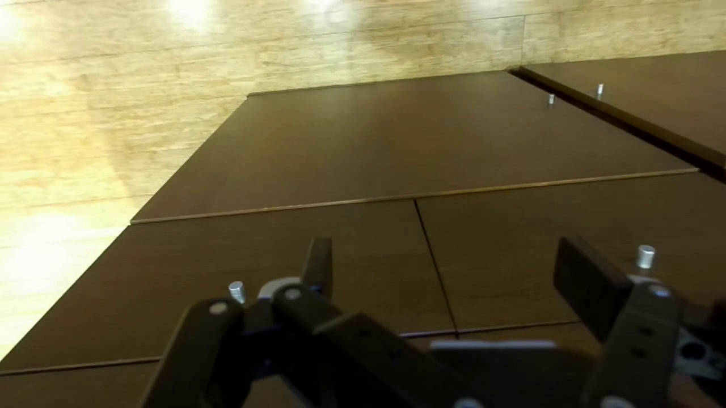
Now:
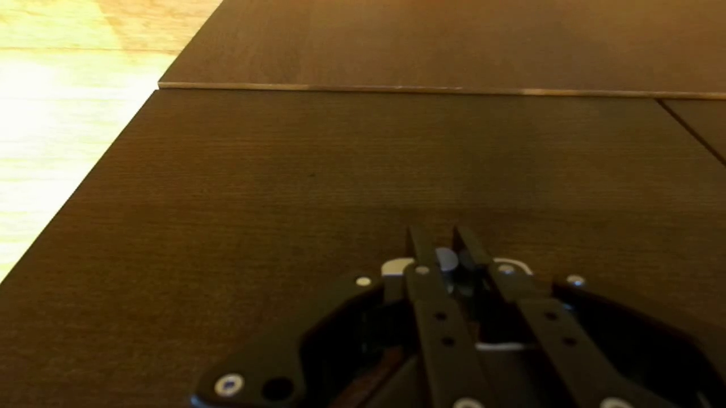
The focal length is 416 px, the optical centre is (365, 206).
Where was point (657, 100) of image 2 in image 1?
[413, 199]
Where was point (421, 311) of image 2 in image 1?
on the gripper
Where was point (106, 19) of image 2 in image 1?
[118, 176]
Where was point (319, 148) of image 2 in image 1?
[206, 245]
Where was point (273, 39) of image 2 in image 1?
[203, 188]
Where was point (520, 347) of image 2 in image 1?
on the gripper
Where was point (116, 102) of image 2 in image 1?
hidden
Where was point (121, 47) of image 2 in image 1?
[129, 195]
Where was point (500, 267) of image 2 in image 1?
on the gripper
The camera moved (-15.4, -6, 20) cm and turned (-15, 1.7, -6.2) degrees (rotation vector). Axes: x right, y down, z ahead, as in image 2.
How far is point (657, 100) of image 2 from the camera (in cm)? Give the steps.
In image 1: (413, 199)
Lens distortion: small
With the camera's turn undone = (413, 199) rotated by (15, -1.7, 6.2) degrees = (409, 92)
Shift in x = 409 - 657 = -248 px
Pixels from centre = 409 - 365 = 44 px
Depth = (focal length × move right - pixels from centre × move ahead) / shift = (416 × (-15.4) - 44 × 20) / (-248) = (-6406.4 - 880) / (-248) = -7286.4 / (-248) = 29.4 cm
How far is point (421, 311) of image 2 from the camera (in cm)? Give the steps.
In image 1: it moves with the camera, so can't triangulate
Depth ≈ 10.0 cm
